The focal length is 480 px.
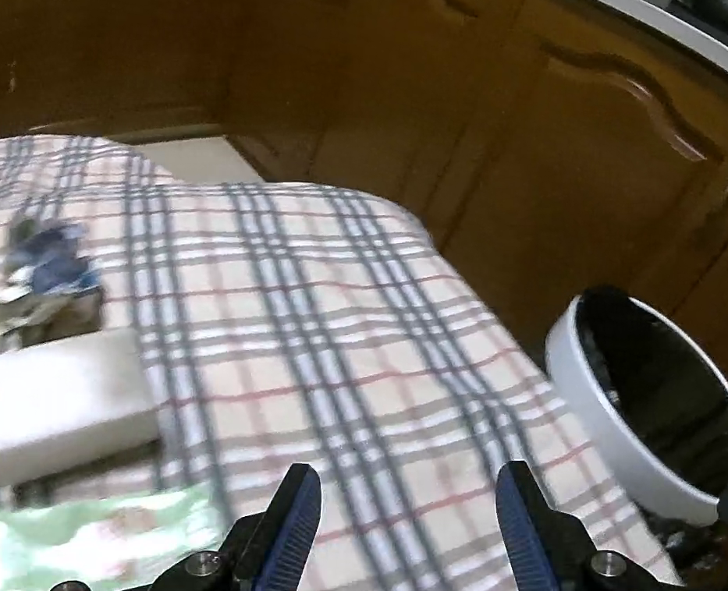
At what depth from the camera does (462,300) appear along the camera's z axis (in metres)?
0.321

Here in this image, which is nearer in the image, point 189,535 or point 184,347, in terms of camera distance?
point 189,535

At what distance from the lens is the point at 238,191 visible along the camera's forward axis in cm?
35.6

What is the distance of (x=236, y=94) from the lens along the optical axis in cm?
137.1

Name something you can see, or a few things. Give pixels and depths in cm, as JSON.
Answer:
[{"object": "white box", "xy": [63, 398], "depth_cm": 16.2}, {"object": "green packet", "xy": [90, 541], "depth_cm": 11.5}, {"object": "white-rimmed bin", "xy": [614, 431], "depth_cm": 23.6}, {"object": "blue crumpled wrapper", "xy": [48, 260], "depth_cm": 20.4}, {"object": "plaid cloth", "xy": [348, 323], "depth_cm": 28.1}]

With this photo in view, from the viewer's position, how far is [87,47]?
102.2 cm

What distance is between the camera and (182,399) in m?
0.212

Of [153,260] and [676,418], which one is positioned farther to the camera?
[676,418]

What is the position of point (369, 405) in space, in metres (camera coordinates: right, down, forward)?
(0.002, 0.055, 0.240)

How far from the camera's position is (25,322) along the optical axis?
0.198 metres

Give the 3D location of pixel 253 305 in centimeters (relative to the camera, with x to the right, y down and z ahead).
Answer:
(-6.4, 0.5, 27.2)

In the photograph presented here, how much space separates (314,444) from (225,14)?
139.6cm

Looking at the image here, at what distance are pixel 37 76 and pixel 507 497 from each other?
142.6 cm

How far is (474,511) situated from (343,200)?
0.258 meters

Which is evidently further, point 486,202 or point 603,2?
point 486,202

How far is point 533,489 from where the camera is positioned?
0.311ft

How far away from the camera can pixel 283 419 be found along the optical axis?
0.722 ft

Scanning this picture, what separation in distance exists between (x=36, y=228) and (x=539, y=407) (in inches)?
11.56
